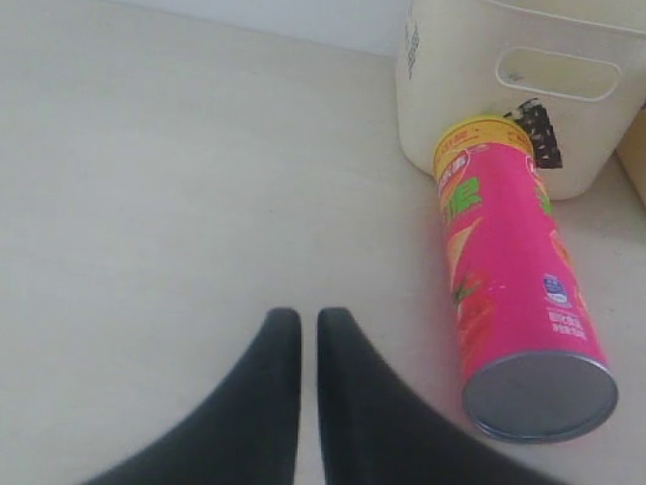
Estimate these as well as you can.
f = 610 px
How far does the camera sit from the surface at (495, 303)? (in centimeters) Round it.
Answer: 30 centimeters
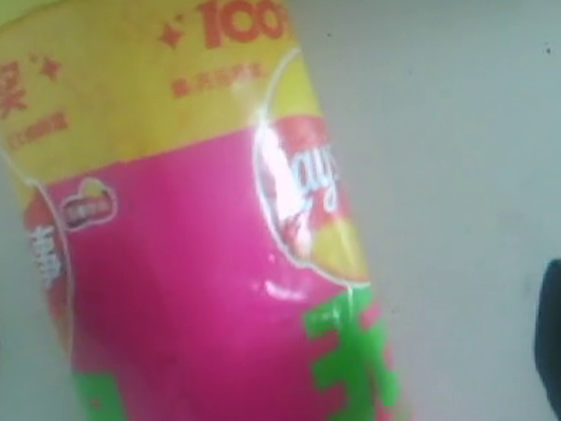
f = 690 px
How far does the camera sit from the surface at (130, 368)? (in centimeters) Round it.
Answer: 13 centimeters
